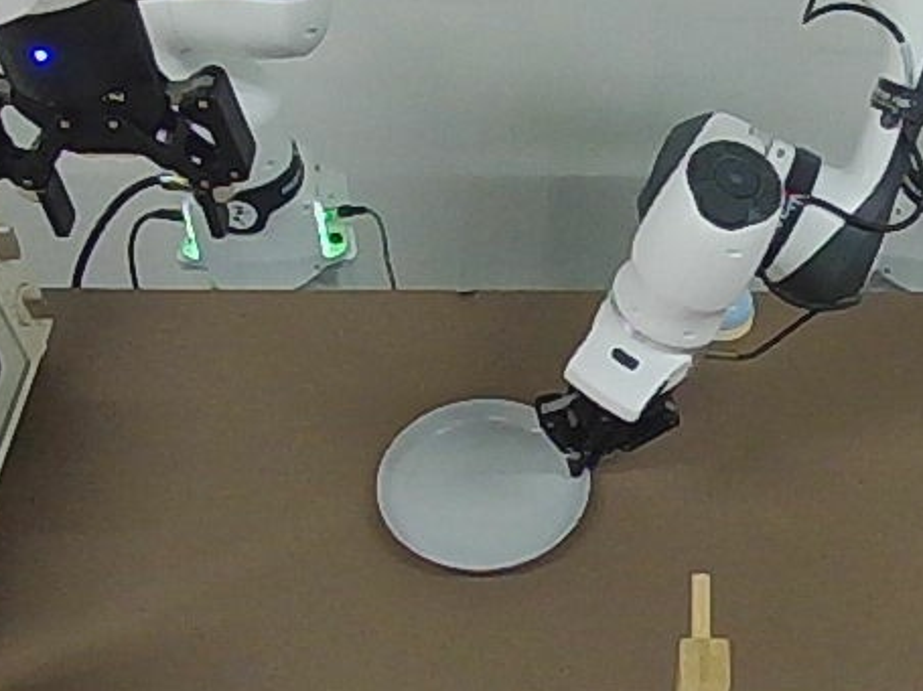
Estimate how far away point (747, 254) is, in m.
0.85
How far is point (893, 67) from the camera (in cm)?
88.9
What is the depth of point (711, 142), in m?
0.84
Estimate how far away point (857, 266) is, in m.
0.92
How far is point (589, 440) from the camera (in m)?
1.06
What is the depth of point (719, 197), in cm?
82.6
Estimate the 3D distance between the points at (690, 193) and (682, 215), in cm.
1.5
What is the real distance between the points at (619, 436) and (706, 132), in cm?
27.0
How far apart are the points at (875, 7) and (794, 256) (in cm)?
18.0
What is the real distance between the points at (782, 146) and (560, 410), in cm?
27.3
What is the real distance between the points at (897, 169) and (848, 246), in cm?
6.6
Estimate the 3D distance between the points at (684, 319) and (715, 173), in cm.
11.1
